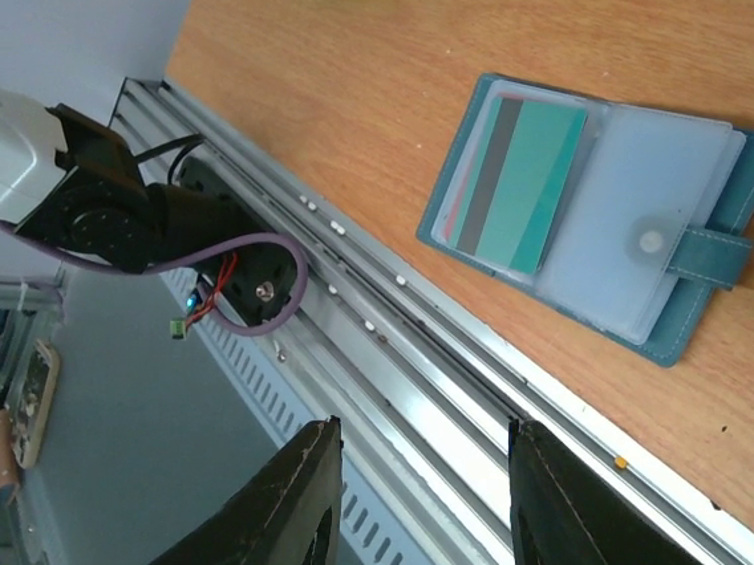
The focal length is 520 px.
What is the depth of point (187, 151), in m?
0.483
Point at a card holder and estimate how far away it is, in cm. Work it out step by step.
Position in the image: (620, 214)
Edges: (555, 307), (638, 108)
Size in pixels = √((638 - 555)² + (307 - 108)²) = 216 px
Physical size ≈ 9.7 cm
Depth = focal length · physical size / size in pixels = 520 · 9.7 / 216 = 23.4 cm
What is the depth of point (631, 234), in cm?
22.3
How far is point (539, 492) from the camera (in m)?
0.073
